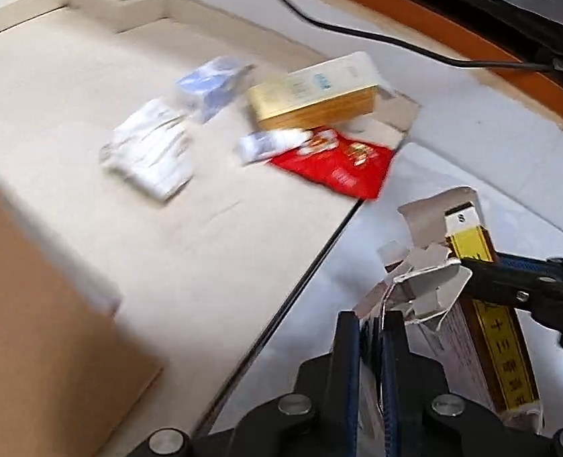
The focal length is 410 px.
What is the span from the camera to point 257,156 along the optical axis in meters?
0.349

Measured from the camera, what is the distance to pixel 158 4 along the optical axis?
0.509 m

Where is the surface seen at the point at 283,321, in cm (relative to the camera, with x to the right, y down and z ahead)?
(0.0, 6.0, 26.7)

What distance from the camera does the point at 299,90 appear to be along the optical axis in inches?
14.09

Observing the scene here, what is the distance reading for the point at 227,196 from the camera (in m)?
0.328

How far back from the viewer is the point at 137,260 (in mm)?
272

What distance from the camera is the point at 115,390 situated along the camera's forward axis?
0.201 m

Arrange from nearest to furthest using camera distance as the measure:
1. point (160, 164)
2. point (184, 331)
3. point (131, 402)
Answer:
point (131, 402) → point (184, 331) → point (160, 164)

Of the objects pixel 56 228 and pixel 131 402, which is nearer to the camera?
pixel 131 402

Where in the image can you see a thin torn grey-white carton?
(421,286)

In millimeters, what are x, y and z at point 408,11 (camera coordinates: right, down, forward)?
(119, -219, 362)

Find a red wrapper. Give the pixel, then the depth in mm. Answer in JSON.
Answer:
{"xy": [335, 162], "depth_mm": 359}

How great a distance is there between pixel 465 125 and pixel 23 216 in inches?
16.77

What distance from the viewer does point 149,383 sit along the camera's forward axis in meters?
0.215

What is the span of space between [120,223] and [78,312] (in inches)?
3.26

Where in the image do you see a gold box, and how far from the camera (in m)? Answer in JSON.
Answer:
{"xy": [315, 95], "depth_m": 0.352}

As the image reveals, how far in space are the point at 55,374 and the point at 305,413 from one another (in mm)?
186

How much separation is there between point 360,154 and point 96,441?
1.022ft

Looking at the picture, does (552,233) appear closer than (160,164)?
No

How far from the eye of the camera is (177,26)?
52.1cm
